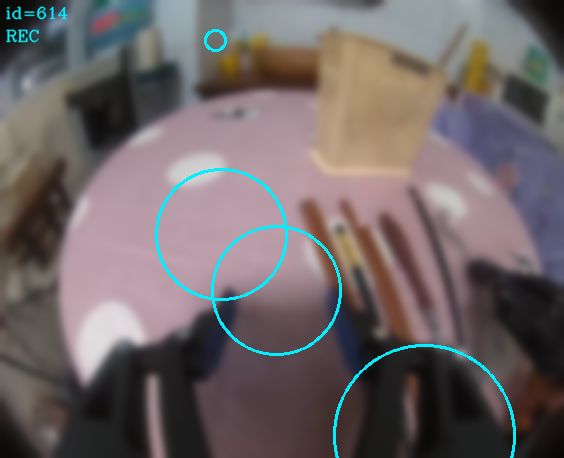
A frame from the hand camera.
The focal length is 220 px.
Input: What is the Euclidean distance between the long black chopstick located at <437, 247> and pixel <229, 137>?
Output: Approx. 0.290 m
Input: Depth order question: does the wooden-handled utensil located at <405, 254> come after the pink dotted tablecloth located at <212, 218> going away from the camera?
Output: No
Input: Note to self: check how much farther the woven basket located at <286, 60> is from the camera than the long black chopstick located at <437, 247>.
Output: Approx. 0.420 m
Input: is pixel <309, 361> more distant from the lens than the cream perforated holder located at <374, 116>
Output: No
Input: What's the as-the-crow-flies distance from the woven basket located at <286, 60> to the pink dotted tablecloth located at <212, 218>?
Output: Approx. 0.742 m
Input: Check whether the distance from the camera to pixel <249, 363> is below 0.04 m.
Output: No
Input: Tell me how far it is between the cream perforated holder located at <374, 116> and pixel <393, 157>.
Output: Approx. 0.065 m
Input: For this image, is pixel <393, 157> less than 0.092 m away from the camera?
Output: No
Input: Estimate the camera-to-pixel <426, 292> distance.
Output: Approx. 0.130 m
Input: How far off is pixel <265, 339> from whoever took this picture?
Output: Approx. 0.116 m
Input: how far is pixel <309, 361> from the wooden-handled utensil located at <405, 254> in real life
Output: Approx. 0.108 m
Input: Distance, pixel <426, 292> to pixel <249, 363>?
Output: Approx. 0.130 m
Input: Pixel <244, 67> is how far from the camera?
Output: Approx. 0.811 m
